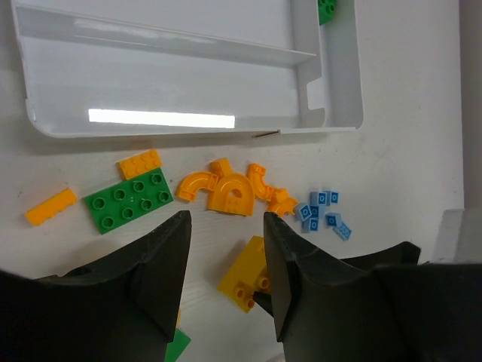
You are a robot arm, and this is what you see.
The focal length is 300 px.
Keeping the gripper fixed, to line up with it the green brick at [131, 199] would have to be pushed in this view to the right.
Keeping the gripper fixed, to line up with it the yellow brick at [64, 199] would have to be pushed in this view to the right.
